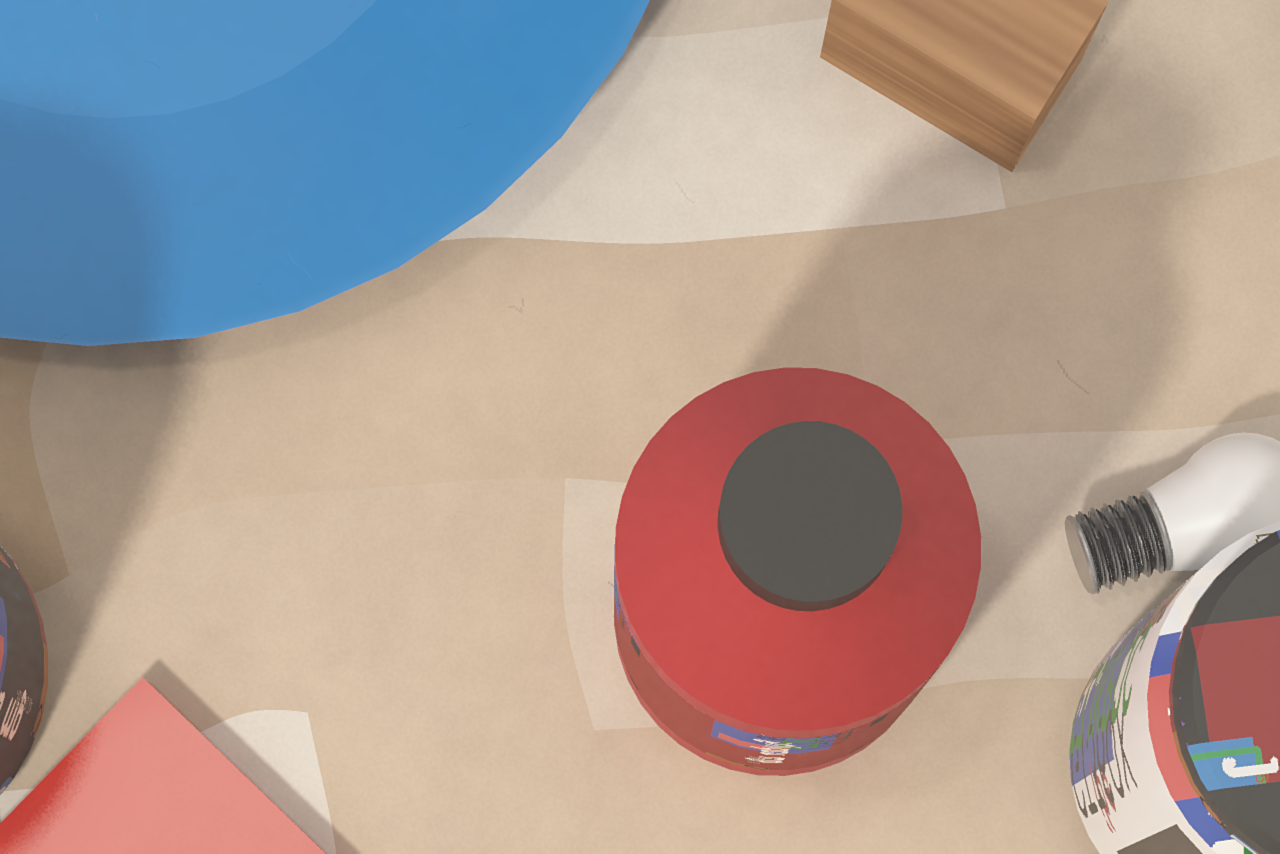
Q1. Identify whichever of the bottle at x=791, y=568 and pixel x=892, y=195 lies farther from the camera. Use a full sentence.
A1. Between pixel x=892, y=195 and the bottle at x=791, y=568, the one that lies farther from the camera is pixel x=892, y=195.

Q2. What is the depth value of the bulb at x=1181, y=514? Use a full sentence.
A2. The bulb at x=1181, y=514 lies at roughly 28.8 inches from the camera.

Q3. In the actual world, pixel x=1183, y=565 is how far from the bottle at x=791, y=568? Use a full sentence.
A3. The distance from pixel x=1183, y=565 to the bottle at x=791, y=568 is 5.9 inches.

